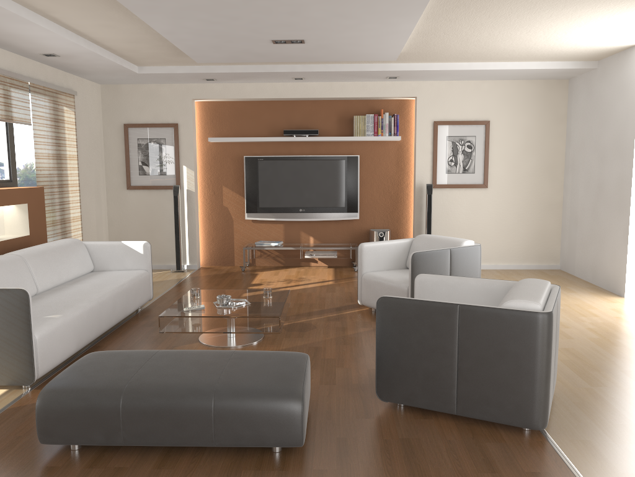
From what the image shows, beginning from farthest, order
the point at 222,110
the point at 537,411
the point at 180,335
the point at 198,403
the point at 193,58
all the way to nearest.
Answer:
the point at 222,110 → the point at 193,58 → the point at 180,335 → the point at 537,411 → the point at 198,403

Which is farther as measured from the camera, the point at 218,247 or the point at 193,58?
the point at 218,247

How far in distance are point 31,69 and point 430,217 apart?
492 cm

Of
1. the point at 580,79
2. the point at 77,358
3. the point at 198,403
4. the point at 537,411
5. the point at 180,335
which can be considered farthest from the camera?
the point at 580,79

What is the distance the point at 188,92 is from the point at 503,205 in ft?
14.8

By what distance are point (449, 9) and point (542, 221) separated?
4.03 meters

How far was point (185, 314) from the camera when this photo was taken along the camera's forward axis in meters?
4.08

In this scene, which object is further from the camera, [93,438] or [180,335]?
[180,335]

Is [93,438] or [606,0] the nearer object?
[93,438]

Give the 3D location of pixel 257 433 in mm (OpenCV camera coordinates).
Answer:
(-282, 911, 2569)

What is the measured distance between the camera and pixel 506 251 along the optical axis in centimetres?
748

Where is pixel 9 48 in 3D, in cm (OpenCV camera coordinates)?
(-290, -179, 517)

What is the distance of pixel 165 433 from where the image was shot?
2.58 m

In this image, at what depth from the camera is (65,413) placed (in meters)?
2.59

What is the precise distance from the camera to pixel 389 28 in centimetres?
452

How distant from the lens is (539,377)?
273 cm

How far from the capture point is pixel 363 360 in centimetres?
395

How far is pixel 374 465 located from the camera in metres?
2.55

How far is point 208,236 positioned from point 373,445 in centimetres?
553

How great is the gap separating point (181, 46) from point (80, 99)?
93.0 inches

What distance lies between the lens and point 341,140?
7.49 m

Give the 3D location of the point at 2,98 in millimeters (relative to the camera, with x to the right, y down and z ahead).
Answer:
(-2964, -1314, 5169)

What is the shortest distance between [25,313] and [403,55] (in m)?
4.53
